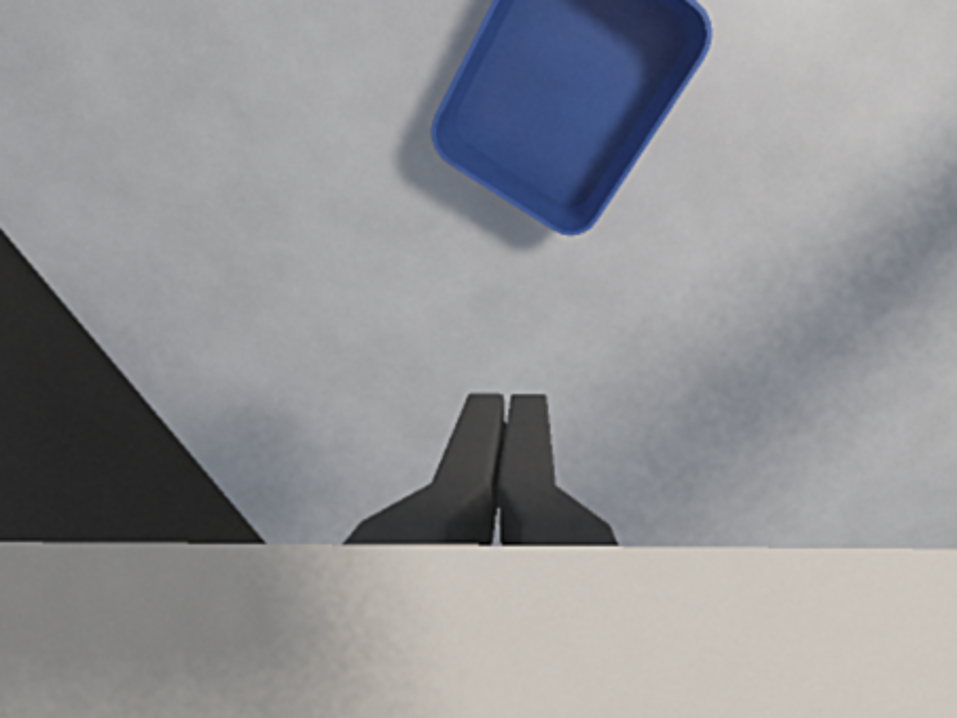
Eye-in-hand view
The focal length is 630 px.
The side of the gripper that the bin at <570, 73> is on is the right.
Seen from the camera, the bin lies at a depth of 35.2 centimeters.
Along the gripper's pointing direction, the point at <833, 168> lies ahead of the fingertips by 29.7 centimeters.
